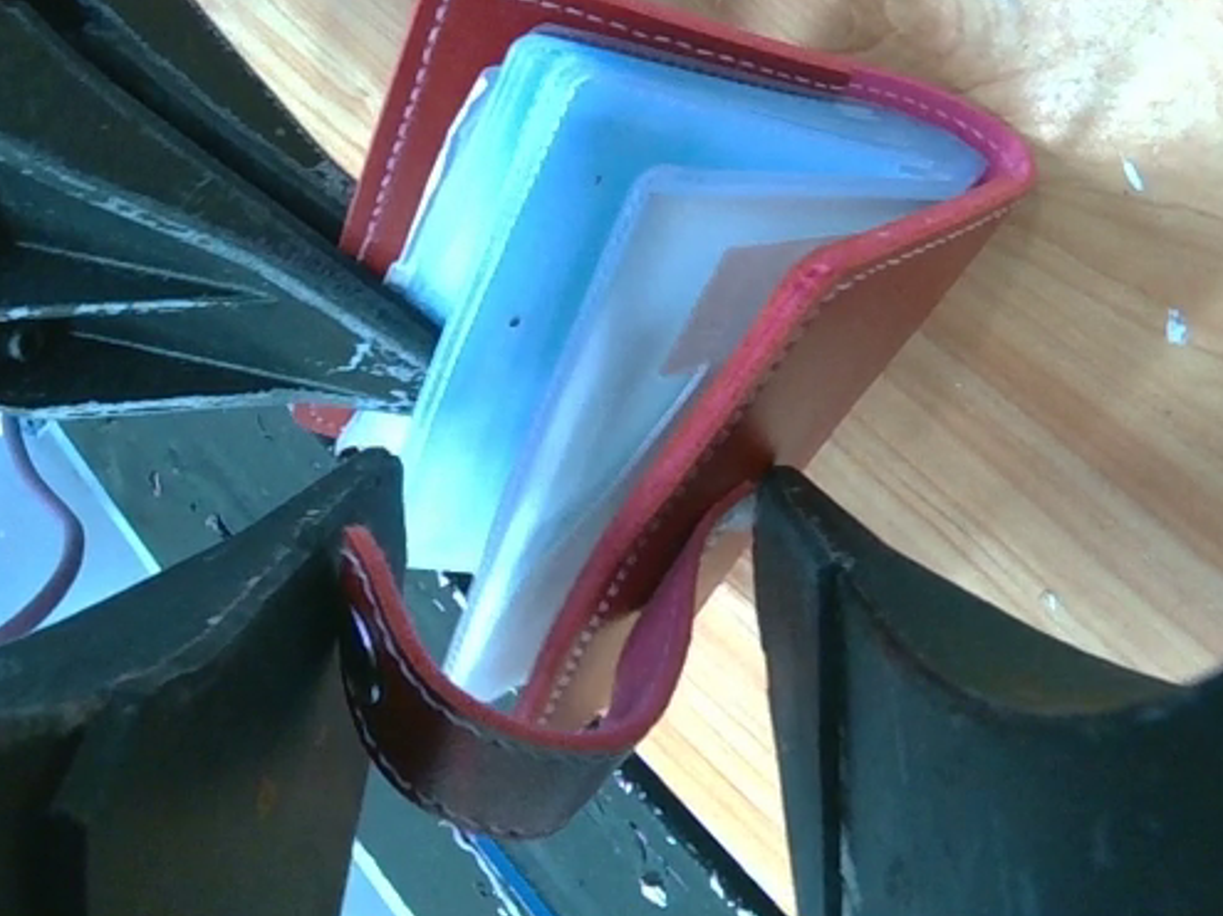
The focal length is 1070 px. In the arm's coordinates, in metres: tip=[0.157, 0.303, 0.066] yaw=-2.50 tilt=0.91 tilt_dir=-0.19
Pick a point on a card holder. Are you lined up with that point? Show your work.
Card holder: pixel (501, 768)
Spot straight below the gripper: (575, 476)
Gap right in the image ~ 0.028 m (as if seen from straight overhead; perspective puts the point's pixel left of the landing spot)
Gap up in the image ~ -0.013 m
Image right, in the arm's axes = (cos(yaw), sin(yaw)) = (cos(-2.50), sin(-2.50)) = (-0.801, -0.598)
Image up, in the arm's axes = (-sin(yaw), cos(yaw)) = (0.598, -0.801)
Move = gap right * image right + gap up * image up = 0.028 * (-0.801, -0.598) + (-0.013) * (0.598, -0.801) = (-0.030, -0.006) m
New position = tip + move = (0.157, 0.303) + (-0.030, -0.006) = (0.127, 0.297) m
Length of the move = sqrt((-0.030)**2 + (-0.006)**2) = 0.031 m
Lined up (within 0.02 m)? 0.031 >= 0.02, so no
